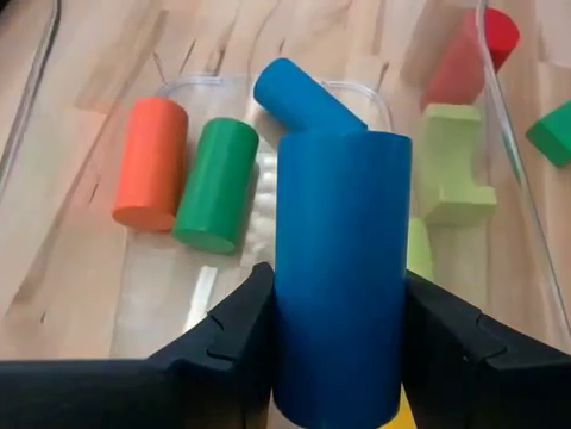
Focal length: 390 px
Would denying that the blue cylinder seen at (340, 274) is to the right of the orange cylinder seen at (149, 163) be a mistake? yes
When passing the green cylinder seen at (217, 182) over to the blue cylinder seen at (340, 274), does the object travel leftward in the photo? no
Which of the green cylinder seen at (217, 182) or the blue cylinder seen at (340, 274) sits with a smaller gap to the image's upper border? the green cylinder
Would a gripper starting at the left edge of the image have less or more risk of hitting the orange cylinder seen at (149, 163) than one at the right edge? more
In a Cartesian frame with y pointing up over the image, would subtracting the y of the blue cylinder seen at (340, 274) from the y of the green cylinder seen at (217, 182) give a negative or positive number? positive
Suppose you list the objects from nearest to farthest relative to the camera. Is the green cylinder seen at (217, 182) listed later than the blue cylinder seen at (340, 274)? yes
